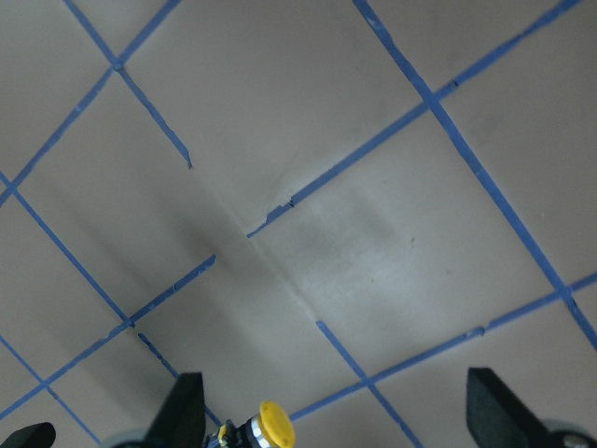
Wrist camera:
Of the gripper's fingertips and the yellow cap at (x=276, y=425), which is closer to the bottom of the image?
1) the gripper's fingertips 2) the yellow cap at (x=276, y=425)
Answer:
2
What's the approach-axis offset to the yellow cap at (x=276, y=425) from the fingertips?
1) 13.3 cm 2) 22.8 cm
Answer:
2
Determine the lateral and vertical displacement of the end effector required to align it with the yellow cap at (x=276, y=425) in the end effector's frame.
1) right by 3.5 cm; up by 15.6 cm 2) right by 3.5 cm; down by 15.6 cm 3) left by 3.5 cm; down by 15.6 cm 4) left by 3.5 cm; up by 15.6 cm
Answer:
3
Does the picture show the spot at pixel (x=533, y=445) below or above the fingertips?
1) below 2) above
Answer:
1
